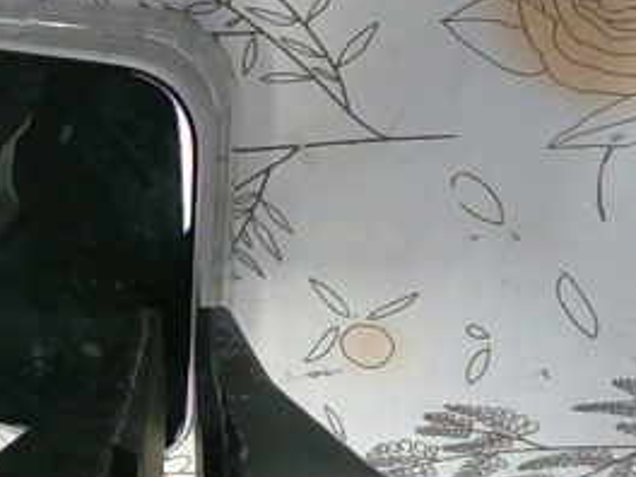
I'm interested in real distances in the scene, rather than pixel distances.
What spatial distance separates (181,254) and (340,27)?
0.043 meters

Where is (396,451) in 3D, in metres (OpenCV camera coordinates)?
(0.014, 0.039, 0.179)

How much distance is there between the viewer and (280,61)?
0.477ft

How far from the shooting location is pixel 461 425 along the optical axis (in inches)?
6.85

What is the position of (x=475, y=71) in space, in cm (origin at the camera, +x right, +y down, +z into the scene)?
(2.3, -2.5, 14.3)

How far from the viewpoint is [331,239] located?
0.159 metres

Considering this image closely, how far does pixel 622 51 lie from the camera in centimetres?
13.9

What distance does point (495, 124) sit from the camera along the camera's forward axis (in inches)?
5.76

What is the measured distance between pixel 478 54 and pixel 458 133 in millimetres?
13

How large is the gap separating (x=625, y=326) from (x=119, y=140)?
0.086 meters

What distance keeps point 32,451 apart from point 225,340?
0.042 m

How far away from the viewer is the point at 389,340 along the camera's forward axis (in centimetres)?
16.7

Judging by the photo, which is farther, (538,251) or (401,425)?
(401,425)

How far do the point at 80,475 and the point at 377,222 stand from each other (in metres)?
0.085

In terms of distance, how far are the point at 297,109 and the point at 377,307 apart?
3.8cm

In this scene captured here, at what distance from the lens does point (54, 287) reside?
0.513 ft

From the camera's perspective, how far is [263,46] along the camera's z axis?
0.474 ft

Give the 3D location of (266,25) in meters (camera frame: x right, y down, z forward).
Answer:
(-0.008, -0.032, 0.143)

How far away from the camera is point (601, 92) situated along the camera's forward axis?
0.467 ft
